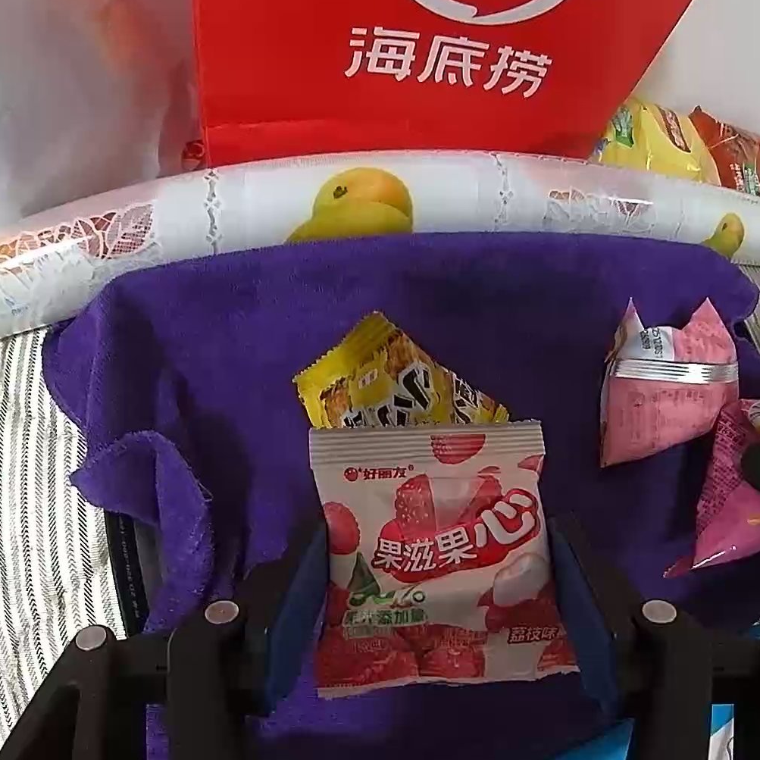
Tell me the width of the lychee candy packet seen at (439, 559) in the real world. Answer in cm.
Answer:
5.3 centimetres.
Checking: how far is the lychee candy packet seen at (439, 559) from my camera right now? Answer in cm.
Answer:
10.8 centimetres.
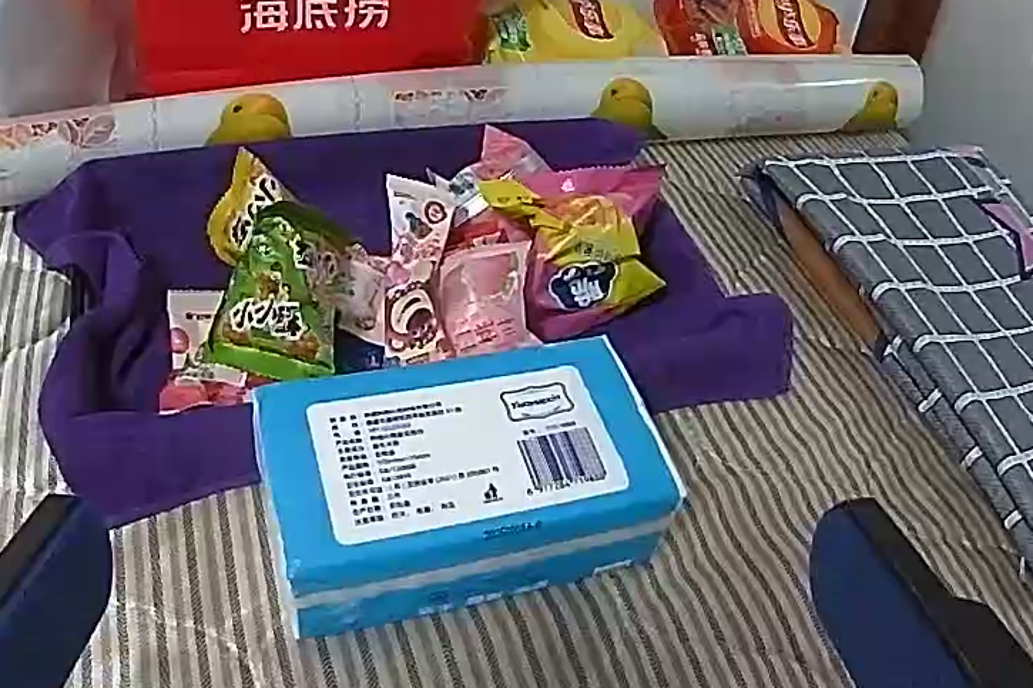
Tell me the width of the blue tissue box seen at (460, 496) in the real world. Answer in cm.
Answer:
10.0 centimetres.
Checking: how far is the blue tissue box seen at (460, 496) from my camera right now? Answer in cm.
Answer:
31.5 centimetres.
